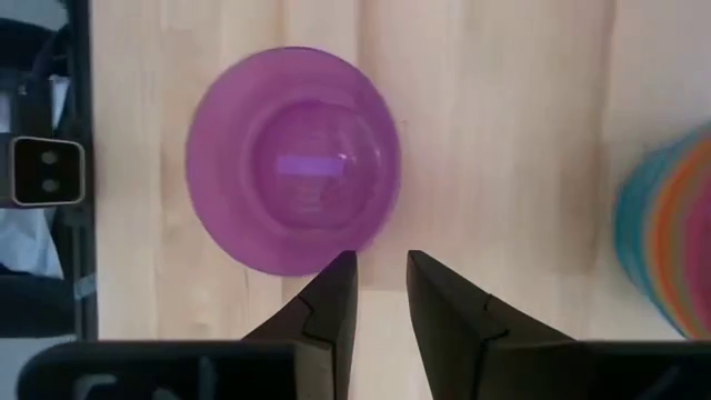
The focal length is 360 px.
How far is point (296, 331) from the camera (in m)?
0.060
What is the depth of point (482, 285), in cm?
21.1
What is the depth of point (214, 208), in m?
0.203
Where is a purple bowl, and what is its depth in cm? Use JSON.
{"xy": [294, 145], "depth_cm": 22.6}
